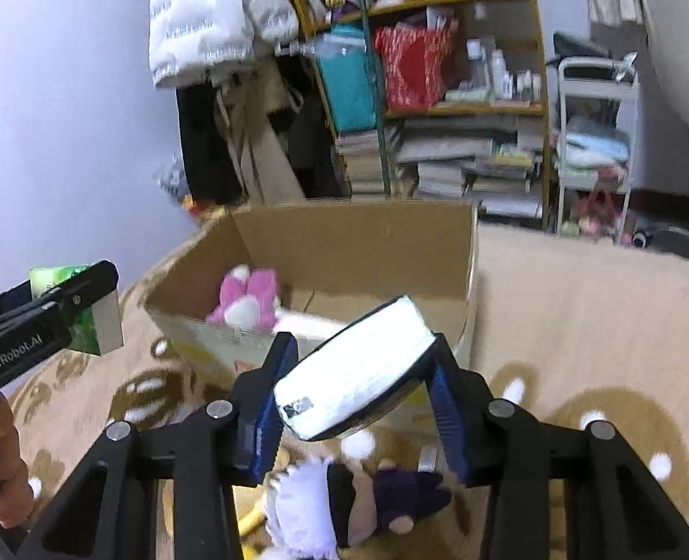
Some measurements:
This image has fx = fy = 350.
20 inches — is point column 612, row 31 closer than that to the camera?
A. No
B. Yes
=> A
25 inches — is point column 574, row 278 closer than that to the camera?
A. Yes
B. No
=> A
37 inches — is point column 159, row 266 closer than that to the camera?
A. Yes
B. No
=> A
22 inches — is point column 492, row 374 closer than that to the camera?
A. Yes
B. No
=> A
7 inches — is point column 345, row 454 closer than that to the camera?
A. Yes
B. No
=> B
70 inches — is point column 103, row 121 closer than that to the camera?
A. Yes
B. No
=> A
